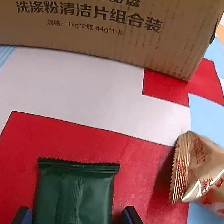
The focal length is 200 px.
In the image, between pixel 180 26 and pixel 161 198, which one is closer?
pixel 161 198

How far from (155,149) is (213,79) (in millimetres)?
133

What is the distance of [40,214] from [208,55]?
0.274 meters

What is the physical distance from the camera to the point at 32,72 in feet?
0.601

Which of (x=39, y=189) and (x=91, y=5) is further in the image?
(x=91, y=5)

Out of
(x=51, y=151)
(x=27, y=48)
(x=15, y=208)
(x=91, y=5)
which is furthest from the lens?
(x=27, y=48)

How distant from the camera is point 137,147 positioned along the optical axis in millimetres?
147

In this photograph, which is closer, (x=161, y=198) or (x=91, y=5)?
(x=161, y=198)

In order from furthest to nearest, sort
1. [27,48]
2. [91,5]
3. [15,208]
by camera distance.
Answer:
[27,48] > [91,5] > [15,208]

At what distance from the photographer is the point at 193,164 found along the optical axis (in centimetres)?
11.7

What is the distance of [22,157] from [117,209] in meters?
0.076

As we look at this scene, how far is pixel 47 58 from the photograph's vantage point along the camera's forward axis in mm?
198

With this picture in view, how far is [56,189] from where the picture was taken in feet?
0.359

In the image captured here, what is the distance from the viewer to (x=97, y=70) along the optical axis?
0.194 metres

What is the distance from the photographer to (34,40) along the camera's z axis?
0.196 metres

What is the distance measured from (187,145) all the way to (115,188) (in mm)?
60

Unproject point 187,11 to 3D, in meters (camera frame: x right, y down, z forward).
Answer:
(0.063, -0.083, 0.141)

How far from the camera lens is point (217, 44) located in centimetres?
28.4

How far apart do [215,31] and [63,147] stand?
0.513 ft

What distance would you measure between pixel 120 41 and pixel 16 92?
0.105 meters

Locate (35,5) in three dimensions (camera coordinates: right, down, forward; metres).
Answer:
(-0.064, -0.104, 0.161)

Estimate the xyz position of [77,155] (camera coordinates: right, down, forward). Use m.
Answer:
(-0.024, 0.030, 0.137)

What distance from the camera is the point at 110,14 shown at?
16.0cm
